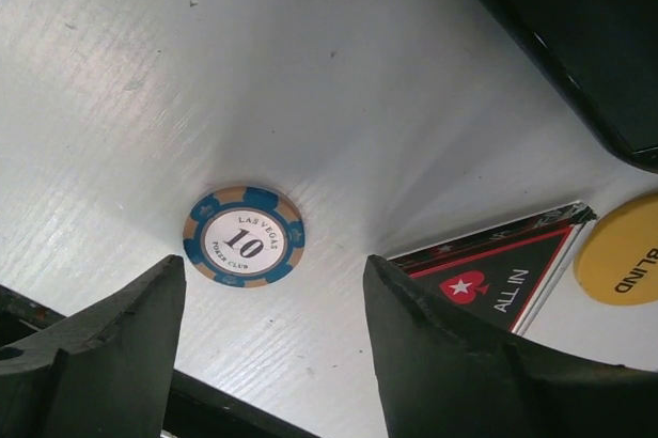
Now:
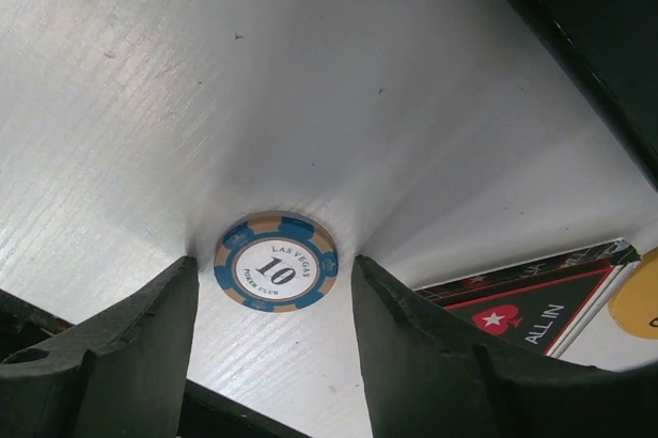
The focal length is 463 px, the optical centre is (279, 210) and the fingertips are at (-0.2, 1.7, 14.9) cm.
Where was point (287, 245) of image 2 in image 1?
[253, 216]
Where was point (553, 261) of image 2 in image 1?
[516, 225]
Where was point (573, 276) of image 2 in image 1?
[534, 237]
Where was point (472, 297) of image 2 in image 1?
[437, 264]
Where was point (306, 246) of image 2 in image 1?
[271, 216]
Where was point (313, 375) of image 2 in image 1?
[290, 356]
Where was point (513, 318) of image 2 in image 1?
[480, 285]
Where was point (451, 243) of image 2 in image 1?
[415, 210]
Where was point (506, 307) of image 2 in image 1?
[472, 273]
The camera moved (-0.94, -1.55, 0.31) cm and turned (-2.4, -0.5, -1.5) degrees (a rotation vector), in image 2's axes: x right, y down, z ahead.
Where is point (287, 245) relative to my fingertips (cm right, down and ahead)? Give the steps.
Match in image 1: (253, 216)
Lens distortion: small
With the camera's turn undone = (253, 216) rotated by (2.4, 0.5, 1.5) degrees = (257, 196)
Shift in y = 196 - 245 = -49 px
Pixels from centre = 196 - 210 = -14 px
Depth = (focal length × move down - pixels from centre × move ahead) / shift = (463 × (-1.55) - (-14) × 0.31) / (-49) = (-717.65 - (-4.34)) / (-49) = -713.31 / (-49) = 14.6 cm
Right of the camera = (x - centre x) × depth / focal length = (287 - 279) × 14.6 / 463 = 0.3 cm
Down from the camera = (y - centre y) × depth / focal length = (245 - 210) × 14.6 / 463 = 1.1 cm
From the fingertips = (right, down, depth) - fingertips = (0.3, 1.1, 14.6) - (-0.2, 1.7, 14.9) = (0.5, -0.6, -0.3) cm
Between the fingers? yes
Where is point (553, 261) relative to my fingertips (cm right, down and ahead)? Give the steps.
Match in image 1: (516, 225)
Lens distortion: small
With the camera's turn undone = (516, 225) rotated by (2.4, 0.5, 1.5) degrees = (521, 212)
Shift in y = 212 - 261 = -49 px
Pixels from centre = 212 - 210 = 2 px
Depth = (focal length × move down - pixels from centre × move ahead) / shift = (463 × (-1.55) - 2 × 0.31) / (-49) = (-717.65 - 0.62) / (-49) = -718.27 / (-49) = 14.7 cm
Right of the camera = (x - centre x) × depth / focal length = (553 - 279) × 14.7 / 463 = 8.7 cm
Down from the camera = (y - centre y) × depth / focal length = (261 - 210) × 14.7 / 463 = 1.6 cm
From the fingertips = (right, down, depth) - fingertips = (8.7, 1.6, 14.7) - (-0.2, 1.7, 14.9) = (8.9, -0.1, -0.2) cm
Between the fingers? no
